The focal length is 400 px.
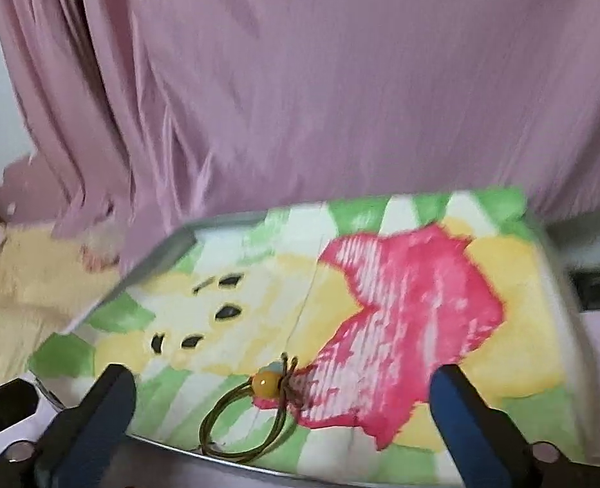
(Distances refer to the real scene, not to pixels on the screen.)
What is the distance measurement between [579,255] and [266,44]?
3.489 ft

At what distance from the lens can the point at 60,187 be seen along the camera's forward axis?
1630mm

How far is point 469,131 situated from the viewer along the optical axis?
0.831 meters

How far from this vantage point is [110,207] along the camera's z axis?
58.90 inches

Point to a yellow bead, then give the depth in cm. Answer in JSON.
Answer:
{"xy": [270, 384], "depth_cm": 20.6}

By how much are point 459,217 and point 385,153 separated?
0.632 m

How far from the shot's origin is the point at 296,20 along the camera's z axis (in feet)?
2.673

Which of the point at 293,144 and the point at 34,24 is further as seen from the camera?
the point at 34,24

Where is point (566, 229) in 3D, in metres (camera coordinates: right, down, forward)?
(0.771, -0.050, 0.953)

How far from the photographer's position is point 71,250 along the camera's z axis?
4.493 feet

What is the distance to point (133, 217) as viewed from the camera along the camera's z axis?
1.121 meters

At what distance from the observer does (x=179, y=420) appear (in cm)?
21.6

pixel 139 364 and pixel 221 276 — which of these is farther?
pixel 221 276

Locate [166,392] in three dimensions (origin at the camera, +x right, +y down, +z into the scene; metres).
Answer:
(-0.088, 0.098, 0.239)

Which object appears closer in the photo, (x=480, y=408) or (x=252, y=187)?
(x=480, y=408)

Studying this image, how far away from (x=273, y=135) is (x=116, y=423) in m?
0.896

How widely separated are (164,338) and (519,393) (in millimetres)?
255

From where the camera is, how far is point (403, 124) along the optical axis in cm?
86.8
